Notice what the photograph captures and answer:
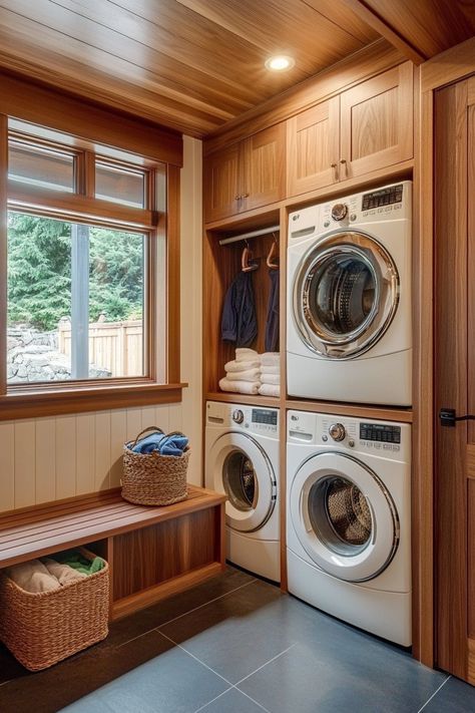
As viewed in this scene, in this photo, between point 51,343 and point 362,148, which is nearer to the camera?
point 362,148

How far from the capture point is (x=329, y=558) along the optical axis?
2186mm

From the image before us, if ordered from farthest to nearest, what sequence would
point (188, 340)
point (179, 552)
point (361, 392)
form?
point (188, 340), point (179, 552), point (361, 392)

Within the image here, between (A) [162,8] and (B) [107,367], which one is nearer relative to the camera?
(A) [162,8]

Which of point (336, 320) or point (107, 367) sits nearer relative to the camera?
point (336, 320)

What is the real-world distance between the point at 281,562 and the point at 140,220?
2.06 metres

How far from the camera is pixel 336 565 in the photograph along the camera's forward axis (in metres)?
2.14

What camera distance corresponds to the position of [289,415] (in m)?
2.41

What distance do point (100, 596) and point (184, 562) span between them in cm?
60

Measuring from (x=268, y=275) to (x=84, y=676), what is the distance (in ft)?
7.21

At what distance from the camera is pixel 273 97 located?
2482 millimetres

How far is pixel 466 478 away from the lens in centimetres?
179

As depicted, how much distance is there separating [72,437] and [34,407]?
0.27 m

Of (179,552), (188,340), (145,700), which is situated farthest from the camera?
(188,340)

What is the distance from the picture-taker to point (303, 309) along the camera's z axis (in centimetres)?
232

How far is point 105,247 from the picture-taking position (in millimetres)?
2742

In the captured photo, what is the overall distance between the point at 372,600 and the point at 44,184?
2528mm

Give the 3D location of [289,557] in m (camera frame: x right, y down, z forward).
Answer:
(0.26, 1.01, 2.42)

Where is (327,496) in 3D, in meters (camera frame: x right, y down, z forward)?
(0.44, 0.69, 2.34)

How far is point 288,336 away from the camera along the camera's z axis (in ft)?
7.91

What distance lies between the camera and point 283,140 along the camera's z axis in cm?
246

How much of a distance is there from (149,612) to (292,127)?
2462 millimetres

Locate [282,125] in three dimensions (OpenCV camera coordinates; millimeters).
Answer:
(230, -1186, 2467)
